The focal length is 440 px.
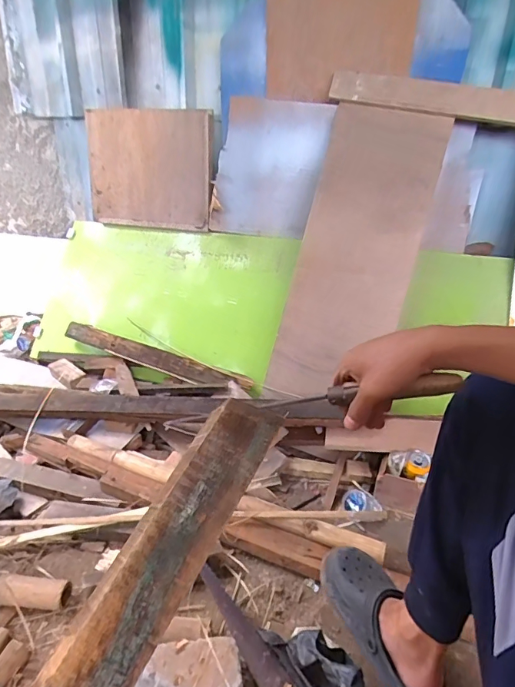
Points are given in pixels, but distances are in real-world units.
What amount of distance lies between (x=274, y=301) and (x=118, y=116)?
0.817 meters

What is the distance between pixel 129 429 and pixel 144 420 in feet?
0.177

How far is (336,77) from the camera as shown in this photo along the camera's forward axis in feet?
3.750

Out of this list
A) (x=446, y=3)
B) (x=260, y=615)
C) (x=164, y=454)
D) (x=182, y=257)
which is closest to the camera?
(x=260, y=615)

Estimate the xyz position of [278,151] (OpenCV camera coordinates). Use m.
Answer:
(0.063, -0.571, 1.314)

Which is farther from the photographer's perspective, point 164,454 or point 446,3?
point 164,454

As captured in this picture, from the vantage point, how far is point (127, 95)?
1.481m

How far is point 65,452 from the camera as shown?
45.35 inches

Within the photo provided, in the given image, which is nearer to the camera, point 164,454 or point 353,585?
point 353,585

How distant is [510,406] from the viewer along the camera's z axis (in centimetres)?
48.2

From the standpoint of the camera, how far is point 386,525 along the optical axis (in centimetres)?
110.0

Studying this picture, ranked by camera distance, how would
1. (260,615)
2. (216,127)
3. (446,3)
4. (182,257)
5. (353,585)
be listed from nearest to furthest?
(353,585) < (260,615) < (446,3) < (216,127) < (182,257)

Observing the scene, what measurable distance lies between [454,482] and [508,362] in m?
0.188

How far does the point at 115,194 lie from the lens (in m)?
1.597

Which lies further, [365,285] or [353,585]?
[365,285]

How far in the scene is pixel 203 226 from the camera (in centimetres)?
153.8

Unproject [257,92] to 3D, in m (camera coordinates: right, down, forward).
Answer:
(-0.001, -0.714, 1.255)

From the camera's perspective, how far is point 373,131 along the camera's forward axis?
120.5 cm

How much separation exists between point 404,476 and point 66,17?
5.590 ft

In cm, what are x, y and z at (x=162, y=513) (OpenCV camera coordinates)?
(-7.9, 14.2, 36.8)

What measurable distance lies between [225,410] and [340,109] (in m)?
1.081

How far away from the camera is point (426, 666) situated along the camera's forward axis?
0.622 metres

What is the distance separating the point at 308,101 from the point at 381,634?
123.7cm
